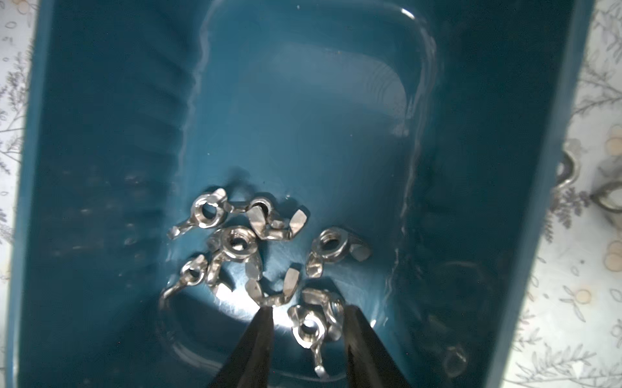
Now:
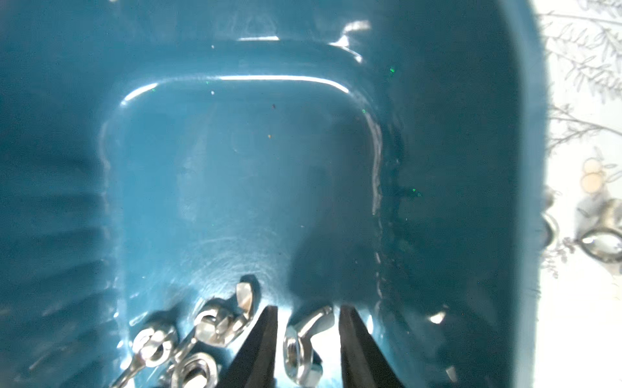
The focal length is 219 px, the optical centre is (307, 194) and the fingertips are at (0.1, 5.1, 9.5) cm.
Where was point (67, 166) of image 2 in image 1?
[175, 38]
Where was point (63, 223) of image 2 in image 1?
[166, 84]
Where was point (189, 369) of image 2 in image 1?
[234, 237]
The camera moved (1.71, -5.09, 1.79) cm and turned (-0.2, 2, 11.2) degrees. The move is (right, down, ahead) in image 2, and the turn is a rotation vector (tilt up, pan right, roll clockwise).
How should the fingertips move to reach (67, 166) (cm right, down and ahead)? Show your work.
Match in image 1: (175, 38)
Lens distortion: small, but non-square pixels can throw off triangulation
Estimated depth ≈ 9.5 cm
Right of the camera = (x − centre x) × depth ÷ focal length = (67 − 307) × 9.5 ÷ 219 = -10.4 cm
Down from the camera = (y − centre y) × depth ÷ focal length = (166 − 194) × 9.5 ÷ 219 = -1.2 cm
Offset = (right, down, depth) − fingertips = (-10.4, -1.2, 9.5) − (0.1, 5.1, 9.5) = (-10.5, -6.3, 0.0) cm
Between the fingers? no
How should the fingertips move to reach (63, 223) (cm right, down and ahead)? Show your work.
Match in image 1: (166, 84)
Lens distortion: small, but non-square pixels can throw off triangulation
Estimated depth ≈ 9.4 cm
Right of the camera = (x − centre x) × depth ÷ focal length = (63 − 307) × 9.4 ÷ 219 = -10.5 cm
Down from the camera = (y − centre y) × depth ÷ focal length = (223 − 194) × 9.4 ÷ 219 = 1.2 cm
Offset = (right, down, depth) − fingertips = (-10.5, 1.2, 9.4) − (0.1, 5.1, 9.5) = (-10.6, -3.9, -0.1) cm
Between the fingers? no
